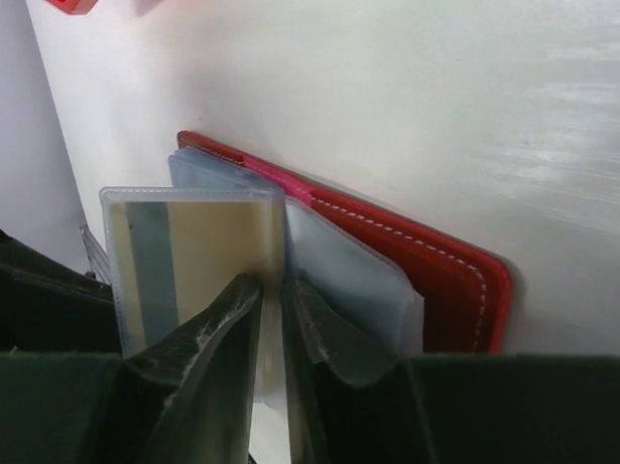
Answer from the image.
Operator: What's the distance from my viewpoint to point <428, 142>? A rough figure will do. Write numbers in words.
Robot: Nine centimetres
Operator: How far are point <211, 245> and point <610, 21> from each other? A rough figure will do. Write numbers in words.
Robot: Twelve centimetres
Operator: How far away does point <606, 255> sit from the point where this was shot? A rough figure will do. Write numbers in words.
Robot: Seven centimetres
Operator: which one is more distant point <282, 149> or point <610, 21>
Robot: Point <282, 149>
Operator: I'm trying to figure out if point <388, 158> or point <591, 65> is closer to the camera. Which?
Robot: Point <591, 65>
